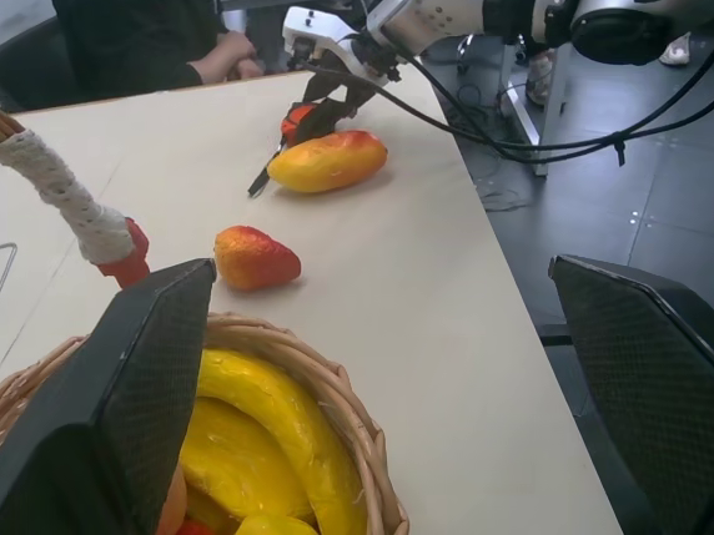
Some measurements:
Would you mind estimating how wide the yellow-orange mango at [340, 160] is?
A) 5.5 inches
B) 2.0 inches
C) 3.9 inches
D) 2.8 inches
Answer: B
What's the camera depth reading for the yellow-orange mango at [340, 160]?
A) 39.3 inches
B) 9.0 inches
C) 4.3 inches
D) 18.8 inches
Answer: D
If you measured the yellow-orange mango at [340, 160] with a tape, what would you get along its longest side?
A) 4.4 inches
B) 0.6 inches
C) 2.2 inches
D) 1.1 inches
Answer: A
